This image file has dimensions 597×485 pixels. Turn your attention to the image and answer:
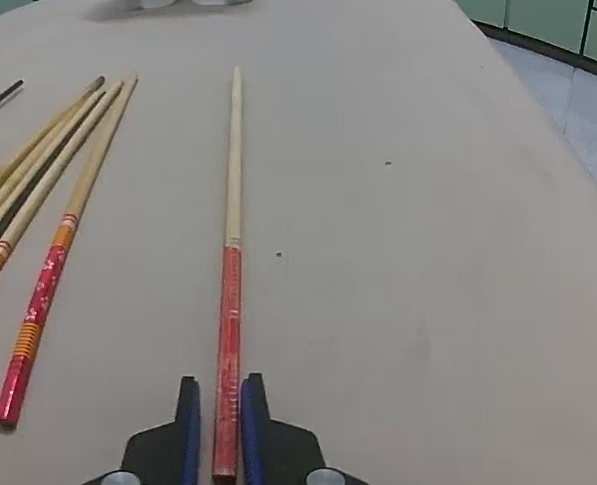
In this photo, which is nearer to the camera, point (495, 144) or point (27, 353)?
point (27, 353)

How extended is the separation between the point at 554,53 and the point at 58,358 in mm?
2326

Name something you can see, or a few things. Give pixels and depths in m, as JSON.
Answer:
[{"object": "red-handled bamboo chopstick", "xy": [231, 282], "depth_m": 0.156}]

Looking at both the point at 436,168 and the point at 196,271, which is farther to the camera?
the point at 436,168

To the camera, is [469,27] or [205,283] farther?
[469,27]

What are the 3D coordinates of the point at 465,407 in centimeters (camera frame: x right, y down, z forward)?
(4.9, 4.6, 12.7)

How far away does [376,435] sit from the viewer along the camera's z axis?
12.1cm

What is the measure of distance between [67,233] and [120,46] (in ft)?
0.771

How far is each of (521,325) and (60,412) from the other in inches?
5.81

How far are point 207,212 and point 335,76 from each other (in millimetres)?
148

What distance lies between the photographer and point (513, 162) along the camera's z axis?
0.729 feet

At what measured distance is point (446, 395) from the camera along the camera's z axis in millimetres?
130

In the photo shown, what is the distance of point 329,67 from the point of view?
11.75 inches

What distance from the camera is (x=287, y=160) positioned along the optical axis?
0.215 m

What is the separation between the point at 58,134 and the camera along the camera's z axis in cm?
23.2

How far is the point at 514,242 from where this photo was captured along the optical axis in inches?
7.04

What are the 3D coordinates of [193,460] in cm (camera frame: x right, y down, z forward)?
(-2.0, 4.4, 9.0)

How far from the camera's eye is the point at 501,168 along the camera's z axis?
0.217 m
